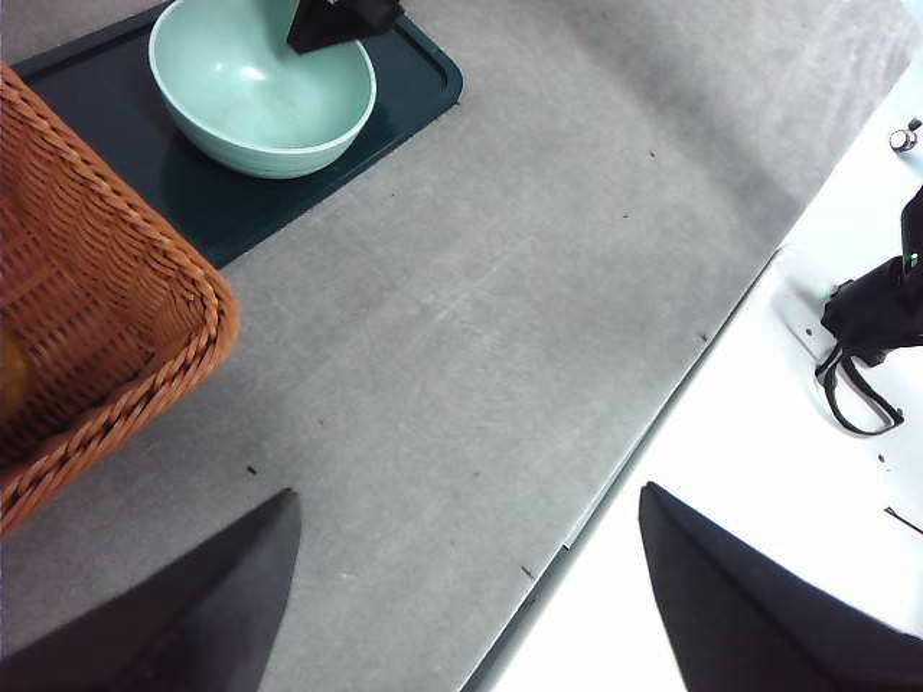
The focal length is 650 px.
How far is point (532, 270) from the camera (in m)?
0.448
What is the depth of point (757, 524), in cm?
42.5
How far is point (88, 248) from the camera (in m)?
0.323
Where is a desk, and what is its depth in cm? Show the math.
Position in the image: (478, 319)
Opposite edges: (308, 213), (627, 449)
Span in pixels = √((627 - 308)² + (449 - 213)²) = 397 px
Physical span ≈ 25.0 cm
Depth = focal length · physical span / span in pixels = 650 · 25.0 / 397 = 40.9 cm
